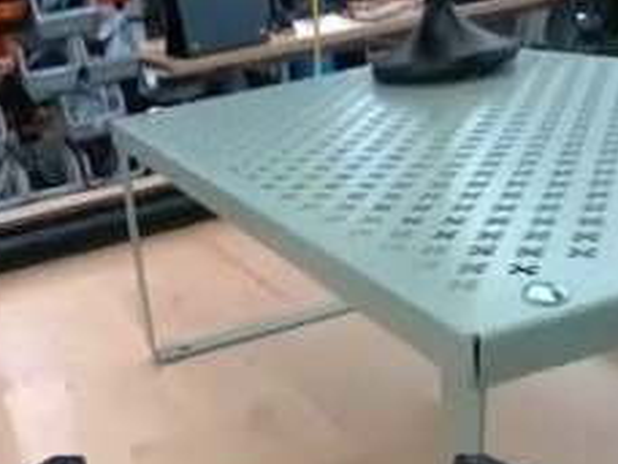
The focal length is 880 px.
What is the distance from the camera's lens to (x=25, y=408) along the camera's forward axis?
1.487ft

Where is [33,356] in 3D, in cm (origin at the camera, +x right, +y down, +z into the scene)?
(-16.7, 7.5, 51.3)

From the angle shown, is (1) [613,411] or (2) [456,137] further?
(1) [613,411]

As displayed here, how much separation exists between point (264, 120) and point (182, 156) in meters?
0.06

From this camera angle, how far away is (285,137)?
14.35 inches

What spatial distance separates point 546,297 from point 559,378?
26.2 cm

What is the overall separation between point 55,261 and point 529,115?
436 mm

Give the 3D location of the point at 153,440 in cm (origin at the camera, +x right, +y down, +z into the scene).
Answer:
(-7.5, 10.0, 41.1)

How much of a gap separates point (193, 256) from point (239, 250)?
0.113ft

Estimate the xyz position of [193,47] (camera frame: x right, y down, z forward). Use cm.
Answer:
(-30.6, -47.3, 232.9)

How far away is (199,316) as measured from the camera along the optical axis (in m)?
0.55

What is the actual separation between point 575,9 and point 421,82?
9.640 feet

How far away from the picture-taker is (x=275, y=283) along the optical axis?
23.17 inches

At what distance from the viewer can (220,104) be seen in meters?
0.46

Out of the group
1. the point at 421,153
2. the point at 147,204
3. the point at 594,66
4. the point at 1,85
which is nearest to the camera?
the point at 421,153

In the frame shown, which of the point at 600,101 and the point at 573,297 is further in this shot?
the point at 600,101

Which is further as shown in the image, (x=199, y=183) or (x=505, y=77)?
(x=505, y=77)

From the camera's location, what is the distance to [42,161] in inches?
90.51

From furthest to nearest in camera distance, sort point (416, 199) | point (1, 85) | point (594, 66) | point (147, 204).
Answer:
point (1, 85) > point (147, 204) > point (594, 66) > point (416, 199)

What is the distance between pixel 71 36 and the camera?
223.3 centimetres

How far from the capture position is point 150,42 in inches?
94.57

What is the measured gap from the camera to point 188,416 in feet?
1.41

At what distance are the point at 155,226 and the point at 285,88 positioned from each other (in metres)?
0.28
